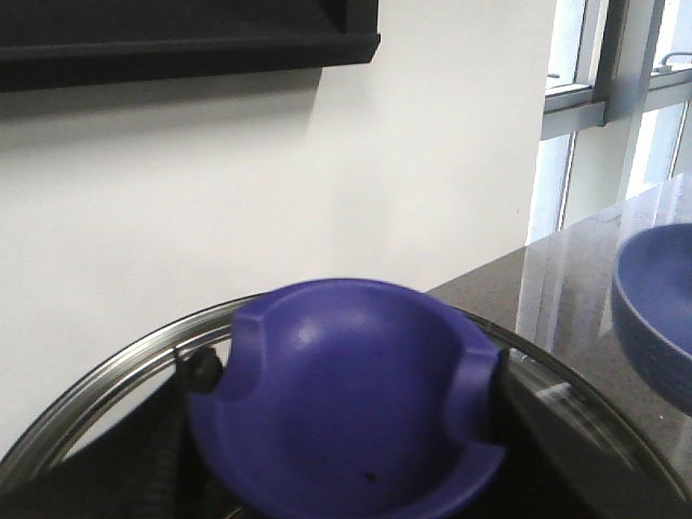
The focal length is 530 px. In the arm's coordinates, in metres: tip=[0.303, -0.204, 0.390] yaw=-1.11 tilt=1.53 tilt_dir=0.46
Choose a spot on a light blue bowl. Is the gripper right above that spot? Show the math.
Light blue bowl: at (652, 280)
Going straight down, the gripper lands at: (344, 389)
Error right in the image ≈ 0.207 m
Error up in the image ≈ 0.226 m
Image right, in the arm's axes = (cos(yaw), sin(yaw)) = (cos(-1.11), sin(-1.11)) = (0.445, -0.896)
Image up, in the arm's axes = (-sin(yaw), cos(yaw)) = (0.896, 0.445)
Move = error right × image right + error up × image up = 0.207 × (0.445, -0.896) + 0.226 × (0.896, 0.445) = (0.295, -0.085) m
Goal = tip + move = (0.303, -0.204) + (0.295, -0.085) = (0.598, -0.289) m
Distance to move = √(0.295² + (-0.085)²) = 0.307 m
Lined up (within 0.02 m)? 0.307 ≥ 0.02, so no
